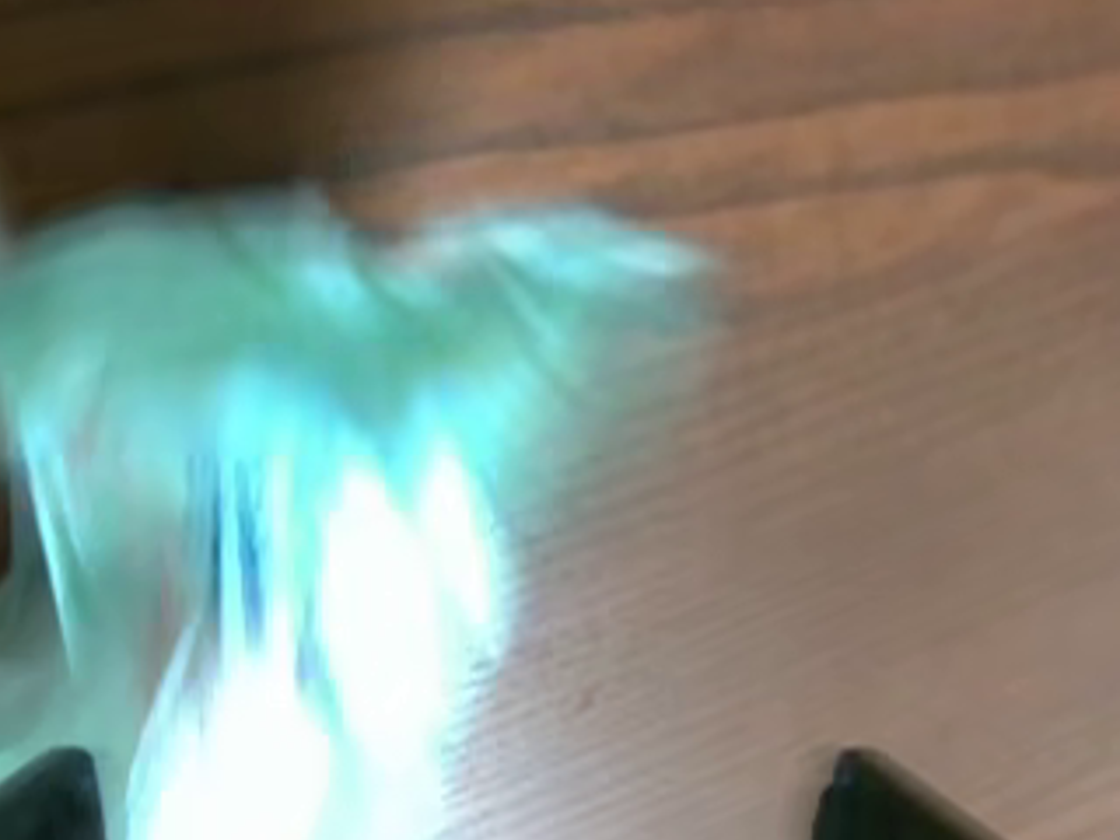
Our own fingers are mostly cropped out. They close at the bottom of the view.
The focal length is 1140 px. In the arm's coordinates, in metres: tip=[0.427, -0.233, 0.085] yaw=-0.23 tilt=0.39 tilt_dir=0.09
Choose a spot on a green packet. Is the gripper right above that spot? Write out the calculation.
Green packet: at (306, 400)
Spot straight below the gripper: (231, 456)
Offset right in the image ≈ 0.012 m
Offset up in the image ≈ 0.008 m
Image right, in the arm's axes = (cos(yaw), sin(yaw)) = (cos(-0.23), sin(-0.23)) = (0.974, -0.228)
Image up, in the arm's axes = (-sin(yaw), cos(yaw)) = (0.228, 0.974)
Move = offset right × image right + offset up × image up = 0.012 × (0.974, -0.228) + 0.008 × (0.228, 0.974) = (0.014, 0.005) m
Goal = tip + move = (0.427, -0.233) + (0.014, 0.005) = (0.441, -0.228) m
Length of the move = √(0.014² + 0.005²) = 0.015 m
Lined up (within 0.02 m)? 0.015 < 0.02, so yes
